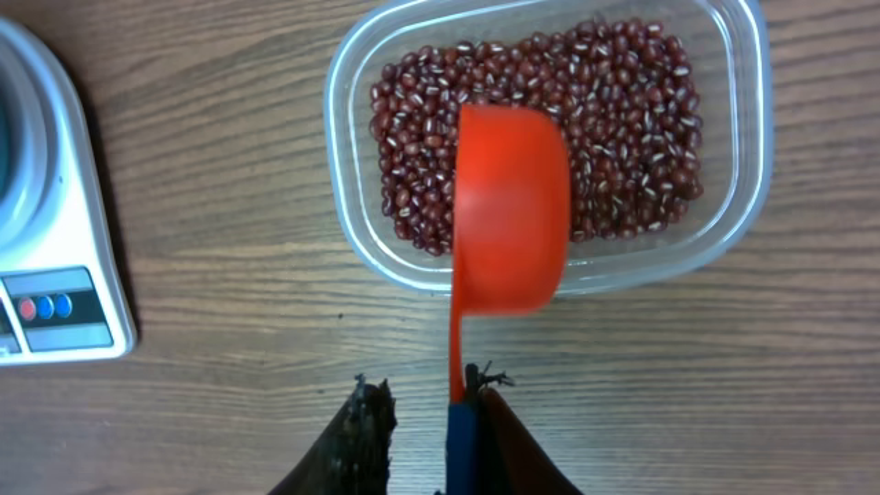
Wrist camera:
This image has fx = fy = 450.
Query: Determine the axial distance between the fingertips and the bowl at x=719, y=26. In metres, please. Tell me briefly.
Result: It's 0.101 meters.
Query: The scale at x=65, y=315: how far in front of the fingers, along the direction the hand points? In metres, please. Tell me briefly.
Result: 0.163 meters.
Query: Tell me how to nudge the arm so it's aiming right at the bowl at x=719, y=26. In metres, please. Reply in plain English.
Result: Needs 0.098 meters to the right and 0.077 meters up to point at the bowl at x=719, y=26.
Query: Which direction, left or right, aligns the end effector with the scale? Tell me briefly.
Result: From what I can see, left.
